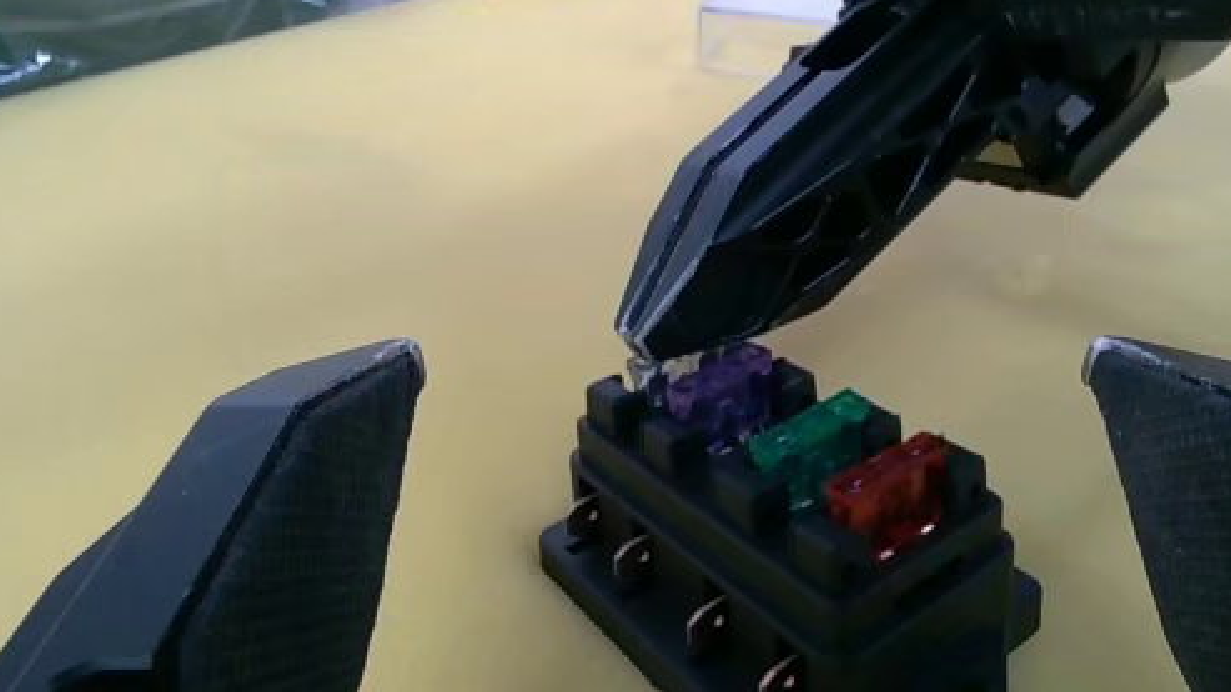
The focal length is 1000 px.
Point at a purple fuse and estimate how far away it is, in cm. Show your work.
Location: (725, 395)
Edge pixels: (683, 421), (771, 373)
Size in the image = √((771 − 683)² + (421 − 373)²) = 100 px
Physical size ≈ 1.5 cm
Distance from the camera = focal length × physical size / size in the image = 1000 × 1.5 / 100 = 15.0 cm
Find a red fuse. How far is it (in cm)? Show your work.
Location: (887, 495)
Edge pixels: (876, 455), (916, 535)
Size in the image = √((916 − 876)² + (535 − 455)²) = 89 px
Physical size ≈ 1.1 cm
Distance from the camera = focal length × physical size / size in the image = 1000 × 1.1 / 89 = 12.4 cm
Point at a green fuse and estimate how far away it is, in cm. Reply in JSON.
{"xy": [820, 443], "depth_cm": 13.5}
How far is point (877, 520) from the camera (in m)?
0.13
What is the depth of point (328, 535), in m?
0.08
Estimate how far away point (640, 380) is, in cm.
15.4
